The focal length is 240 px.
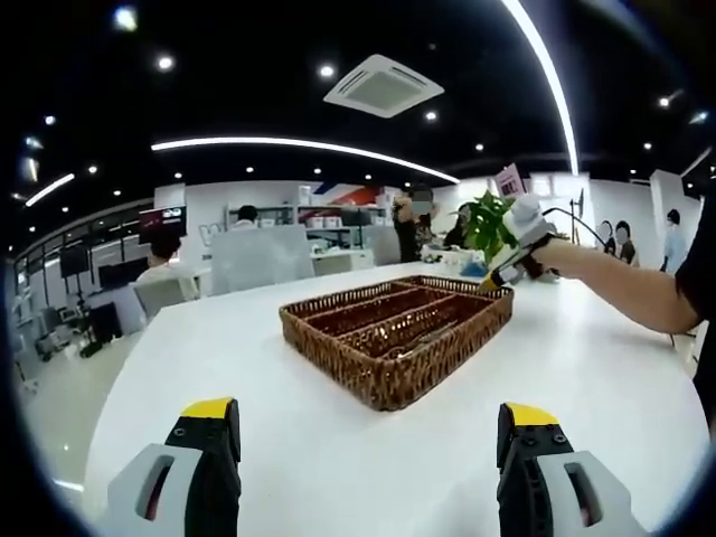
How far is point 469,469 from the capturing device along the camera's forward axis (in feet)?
0.381

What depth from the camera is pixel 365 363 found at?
0.190 metres

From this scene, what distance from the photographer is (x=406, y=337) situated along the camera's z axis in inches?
12.32

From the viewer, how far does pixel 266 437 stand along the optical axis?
0.153 metres

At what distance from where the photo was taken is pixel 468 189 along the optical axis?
5.036 m

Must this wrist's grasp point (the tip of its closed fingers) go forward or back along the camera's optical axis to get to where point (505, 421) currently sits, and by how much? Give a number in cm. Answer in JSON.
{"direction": "back", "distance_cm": 4.4}

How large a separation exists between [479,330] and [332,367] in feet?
0.612

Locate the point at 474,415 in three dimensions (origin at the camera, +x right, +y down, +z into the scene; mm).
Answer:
(89, 108, 170)

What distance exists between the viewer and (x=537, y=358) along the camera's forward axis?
0.237 meters

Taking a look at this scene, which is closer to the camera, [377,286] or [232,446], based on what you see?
[232,446]

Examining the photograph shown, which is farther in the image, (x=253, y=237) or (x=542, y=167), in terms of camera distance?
(x=542, y=167)

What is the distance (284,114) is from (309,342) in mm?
3440

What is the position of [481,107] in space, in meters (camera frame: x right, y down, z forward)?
(1.515, -2.516, 2.256)

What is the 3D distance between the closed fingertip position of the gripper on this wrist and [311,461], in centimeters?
8.4

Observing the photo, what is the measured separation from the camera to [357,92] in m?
1.796

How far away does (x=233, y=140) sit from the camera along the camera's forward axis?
2467mm

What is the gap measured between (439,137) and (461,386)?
4.338 metres

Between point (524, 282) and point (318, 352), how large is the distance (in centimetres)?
71.7

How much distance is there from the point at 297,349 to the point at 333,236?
5.630 meters

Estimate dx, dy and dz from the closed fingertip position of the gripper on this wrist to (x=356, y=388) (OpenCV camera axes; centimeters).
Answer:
(-1.2, 4.3, 8.7)

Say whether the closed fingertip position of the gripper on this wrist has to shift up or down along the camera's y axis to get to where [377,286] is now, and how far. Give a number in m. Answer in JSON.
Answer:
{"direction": "up", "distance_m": 0.058}

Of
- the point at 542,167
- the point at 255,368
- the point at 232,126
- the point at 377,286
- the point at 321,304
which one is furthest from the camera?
the point at 542,167

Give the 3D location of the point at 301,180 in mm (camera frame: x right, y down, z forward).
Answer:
(-1727, -2716, 5203)

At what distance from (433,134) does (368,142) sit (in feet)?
3.832

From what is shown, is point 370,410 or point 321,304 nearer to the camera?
point 370,410

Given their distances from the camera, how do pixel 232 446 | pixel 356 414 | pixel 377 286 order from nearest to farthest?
pixel 232 446 → pixel 356 414 → pixel 377 286

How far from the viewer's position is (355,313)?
36.2 centimetres
